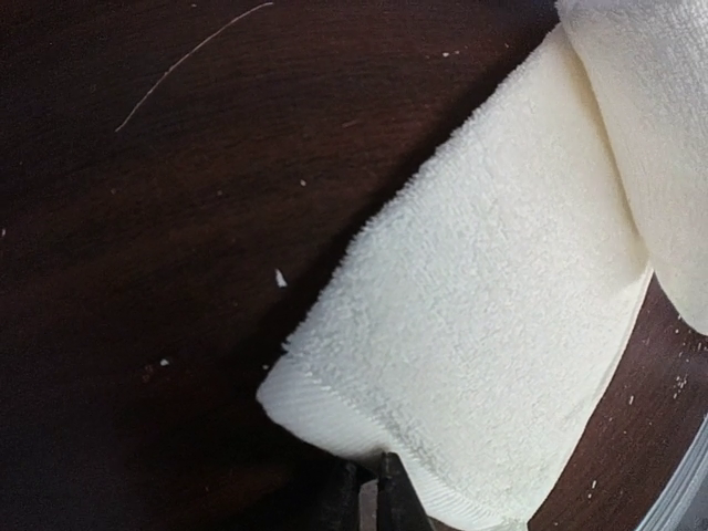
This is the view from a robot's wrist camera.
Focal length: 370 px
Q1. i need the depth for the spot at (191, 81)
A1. 3.0 inches

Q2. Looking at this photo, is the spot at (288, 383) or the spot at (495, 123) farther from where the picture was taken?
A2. the spot at (495, 123)

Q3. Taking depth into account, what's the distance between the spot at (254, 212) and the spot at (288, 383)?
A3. 1.6 inches

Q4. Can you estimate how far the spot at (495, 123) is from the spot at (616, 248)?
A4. 3.1 inches

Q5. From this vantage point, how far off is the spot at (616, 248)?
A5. 5.3 inches

